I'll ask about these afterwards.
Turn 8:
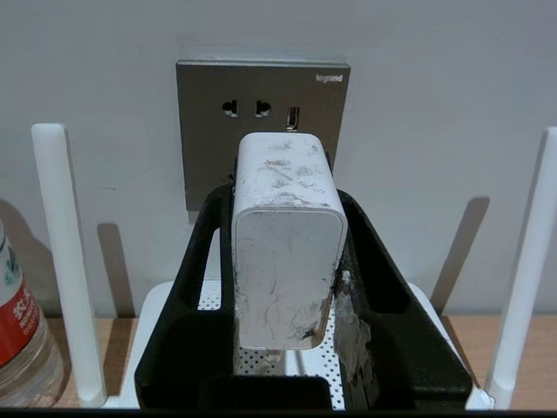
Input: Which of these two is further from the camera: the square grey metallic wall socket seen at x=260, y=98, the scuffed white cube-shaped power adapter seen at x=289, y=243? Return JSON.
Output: {"value": "square grey metallic wall socket"}
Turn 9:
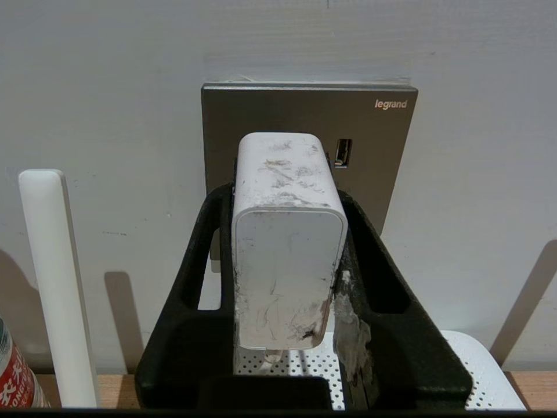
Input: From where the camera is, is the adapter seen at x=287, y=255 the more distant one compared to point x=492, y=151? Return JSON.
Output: {"value": false}
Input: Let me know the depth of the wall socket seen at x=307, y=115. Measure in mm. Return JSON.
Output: {"value_mm": 151}
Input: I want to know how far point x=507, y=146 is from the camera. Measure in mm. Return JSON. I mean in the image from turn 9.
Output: {"value_mm": 178}
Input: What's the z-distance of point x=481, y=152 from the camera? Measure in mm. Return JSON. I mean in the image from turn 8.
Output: {"value_mm": 232}
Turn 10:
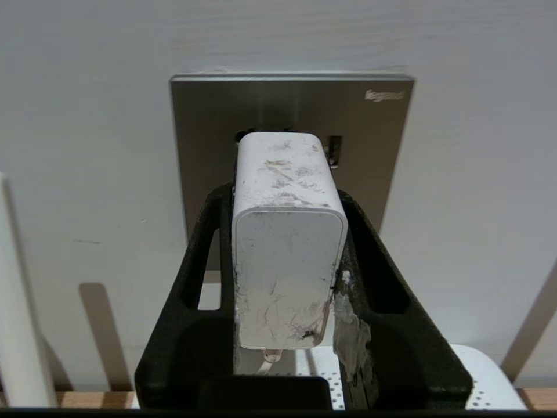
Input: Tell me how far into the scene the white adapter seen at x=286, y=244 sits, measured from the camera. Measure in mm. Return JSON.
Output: {"value_mm": 102}
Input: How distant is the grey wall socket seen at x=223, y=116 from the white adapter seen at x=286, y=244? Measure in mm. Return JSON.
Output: {"value_mm": 57}
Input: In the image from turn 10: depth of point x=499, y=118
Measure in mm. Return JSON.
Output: {"value_mm": 153}
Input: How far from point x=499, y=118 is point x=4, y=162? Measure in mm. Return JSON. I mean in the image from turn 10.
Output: {"value_mm": 198}
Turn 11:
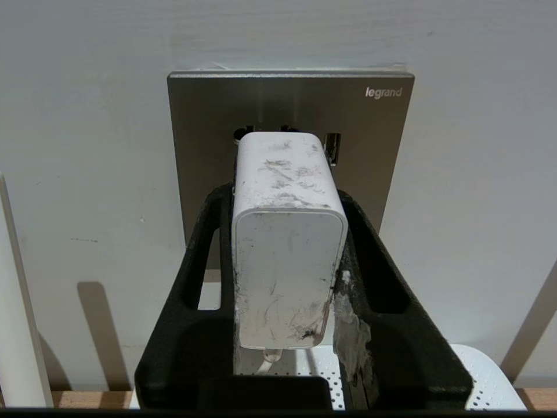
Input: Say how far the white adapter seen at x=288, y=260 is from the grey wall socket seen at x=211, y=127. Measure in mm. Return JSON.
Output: {"value_mm": 59}
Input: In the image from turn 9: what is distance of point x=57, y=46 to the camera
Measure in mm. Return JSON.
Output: {"value_mm": 138}
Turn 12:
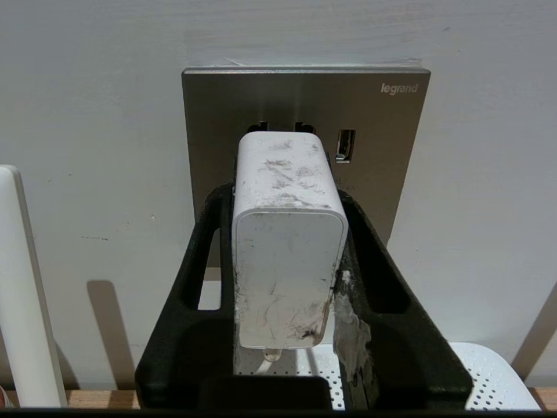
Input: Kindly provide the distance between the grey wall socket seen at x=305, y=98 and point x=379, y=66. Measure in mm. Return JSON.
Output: {"value_mm": 30}
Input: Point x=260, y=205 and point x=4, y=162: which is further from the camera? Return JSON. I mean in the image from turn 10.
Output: {"value": "point x=4, y=162"}
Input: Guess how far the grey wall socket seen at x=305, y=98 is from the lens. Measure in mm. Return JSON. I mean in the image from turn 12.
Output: {"value_mm": 132}
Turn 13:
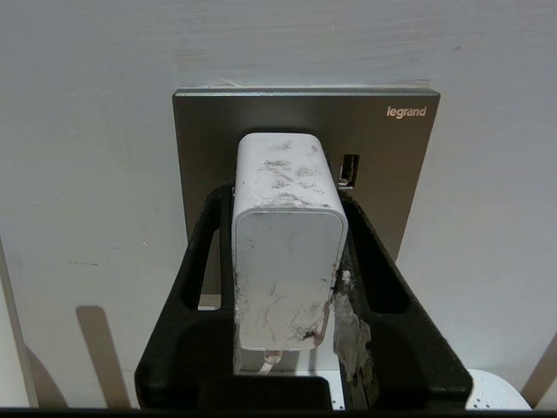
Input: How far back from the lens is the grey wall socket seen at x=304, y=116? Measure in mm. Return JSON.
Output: {"value_mm": 122}
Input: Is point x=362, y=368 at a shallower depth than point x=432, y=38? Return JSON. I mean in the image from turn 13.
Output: {"value": true}
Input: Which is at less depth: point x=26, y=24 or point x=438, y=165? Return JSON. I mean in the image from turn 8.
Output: {"value": "point x=26, y=24"}
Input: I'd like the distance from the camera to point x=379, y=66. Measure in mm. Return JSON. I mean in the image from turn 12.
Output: {"value_mm": 138}
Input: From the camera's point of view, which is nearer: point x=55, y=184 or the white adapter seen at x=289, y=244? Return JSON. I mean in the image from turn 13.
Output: {"value": "white adapter seen at x=289, y=244"}
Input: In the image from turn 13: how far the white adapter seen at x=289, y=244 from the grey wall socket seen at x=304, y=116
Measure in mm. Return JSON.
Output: {"value_mm": 44}
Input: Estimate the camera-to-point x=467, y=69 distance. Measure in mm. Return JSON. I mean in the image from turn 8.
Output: {"value_mm": 203}
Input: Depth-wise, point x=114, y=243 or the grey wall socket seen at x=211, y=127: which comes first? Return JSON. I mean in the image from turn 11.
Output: {"value": "grey wall socket seen at x=211, y=127"}
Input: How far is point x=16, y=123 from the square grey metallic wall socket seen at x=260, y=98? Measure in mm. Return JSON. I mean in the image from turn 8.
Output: {"value_mm": 133}
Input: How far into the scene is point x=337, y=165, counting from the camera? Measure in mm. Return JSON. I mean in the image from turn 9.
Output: {"value_mm": 165}
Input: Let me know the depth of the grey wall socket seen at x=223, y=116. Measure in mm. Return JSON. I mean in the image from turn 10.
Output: {"value_mm": 133}
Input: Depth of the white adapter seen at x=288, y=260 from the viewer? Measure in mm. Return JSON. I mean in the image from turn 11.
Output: {"value_mm": 104}
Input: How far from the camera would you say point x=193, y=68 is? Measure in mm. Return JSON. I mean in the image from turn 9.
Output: {"value_mm": 147}
